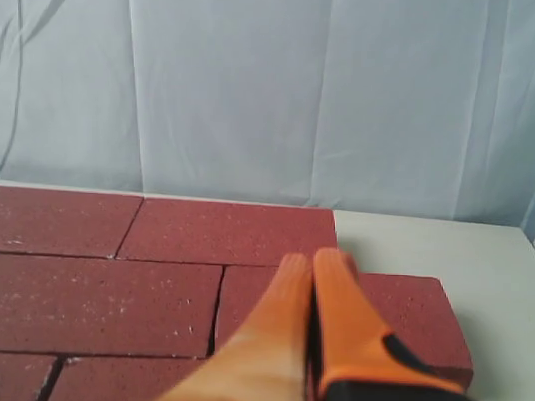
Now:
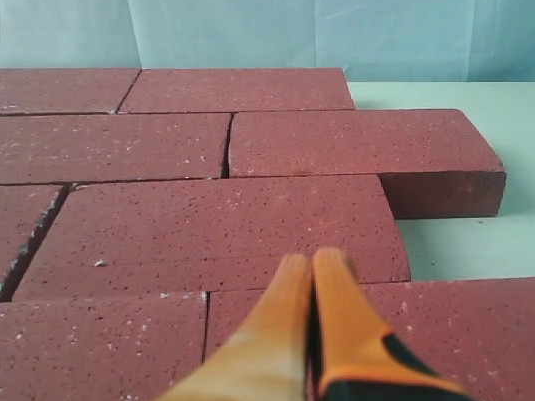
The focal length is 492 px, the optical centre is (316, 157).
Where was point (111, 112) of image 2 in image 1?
[110, 257]
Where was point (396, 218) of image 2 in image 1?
hidden
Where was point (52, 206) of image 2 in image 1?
[45, 384]
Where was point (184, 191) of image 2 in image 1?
[169, 375]
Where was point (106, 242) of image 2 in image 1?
out of view
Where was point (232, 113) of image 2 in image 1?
[224, 266]
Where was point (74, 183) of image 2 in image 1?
[67, 355]
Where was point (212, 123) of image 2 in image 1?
[204, 280]
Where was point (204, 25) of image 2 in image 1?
[208, 149]
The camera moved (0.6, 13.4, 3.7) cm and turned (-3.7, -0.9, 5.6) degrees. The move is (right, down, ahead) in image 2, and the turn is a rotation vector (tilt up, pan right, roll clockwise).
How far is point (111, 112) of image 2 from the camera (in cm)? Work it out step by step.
Same point in image 1: (110, 257)
Lens distortion: small
Corrected for the turn = (110, 257) rotated by (3.7, 0.9, -5.6) degrees = (130, 243)
Disparity in y = 243 - 112 = 131 px
Pixels from centre = 243 - 157 = 86 px
Depth = (focal length * move down - pixels from centre * move ahead) / disparity = (492 * 13.4 - 86 * 3.7) / 131 = (6592.8 - 318.2) / 131 = 6274.6 / 131 = 47.9 cm
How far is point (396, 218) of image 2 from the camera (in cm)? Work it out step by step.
Same point in image 1: hidden, so can't triangulate
Depth: about 43.4 cm
